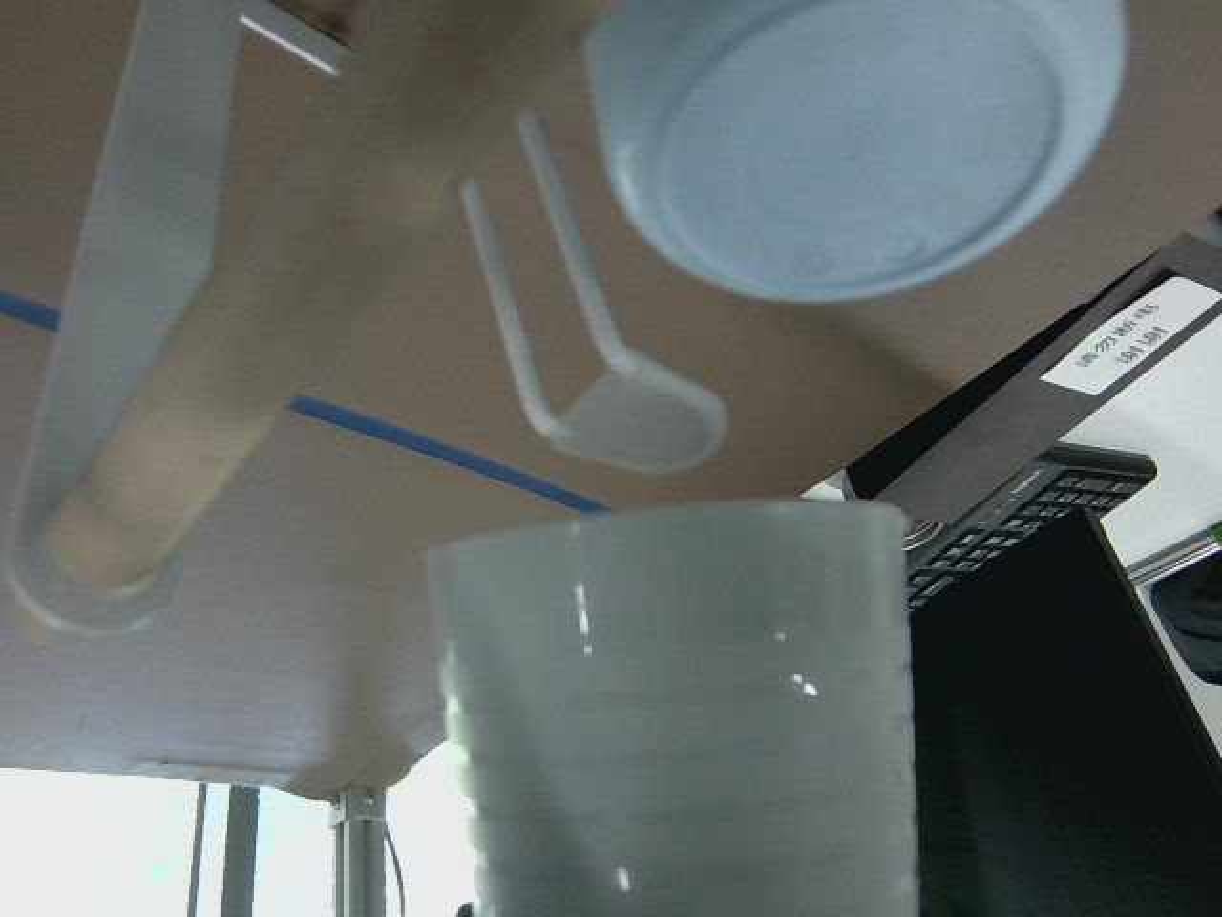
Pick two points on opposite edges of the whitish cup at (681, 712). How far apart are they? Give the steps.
True size ≈ 5.9 cm
Opposite edges: (446, 721), (912, 705)
Apparent size = √((912 - 446)² + (721 - 705)²) = 466 px
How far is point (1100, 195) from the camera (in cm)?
32.3
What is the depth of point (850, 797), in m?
0.099
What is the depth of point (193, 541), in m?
0.396
